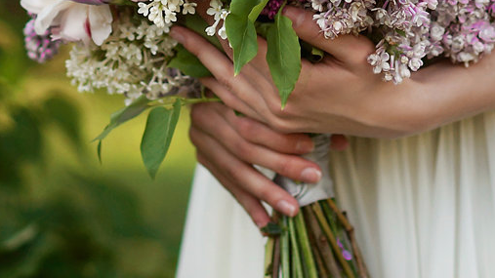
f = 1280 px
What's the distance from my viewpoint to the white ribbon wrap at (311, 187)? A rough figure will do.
39 inches
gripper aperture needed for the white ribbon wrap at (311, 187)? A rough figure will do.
2 inches
